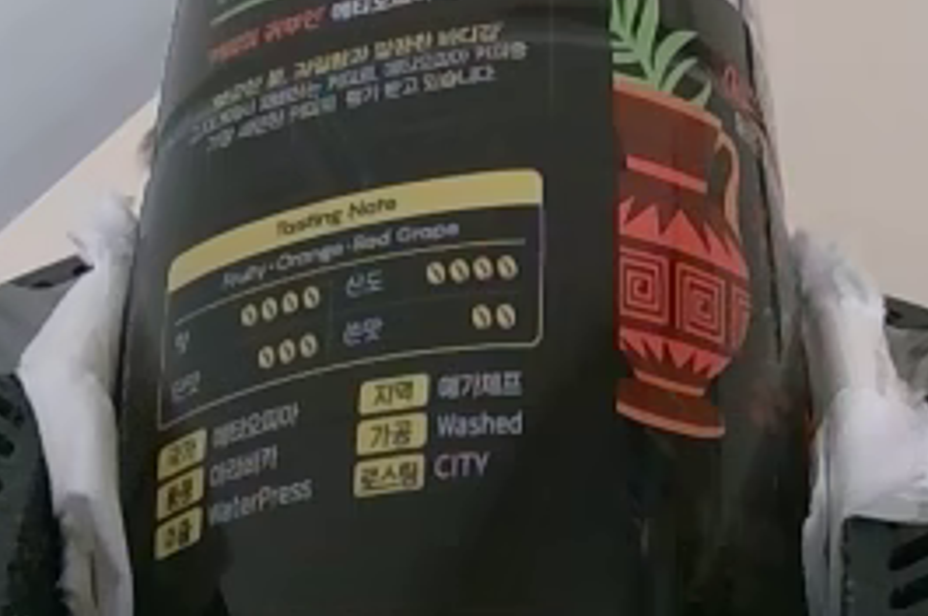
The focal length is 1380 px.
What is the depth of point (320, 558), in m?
0.089
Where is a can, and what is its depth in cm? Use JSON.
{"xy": [467, 407], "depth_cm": 9.1}
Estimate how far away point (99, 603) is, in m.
0.093
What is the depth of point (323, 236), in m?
0.098
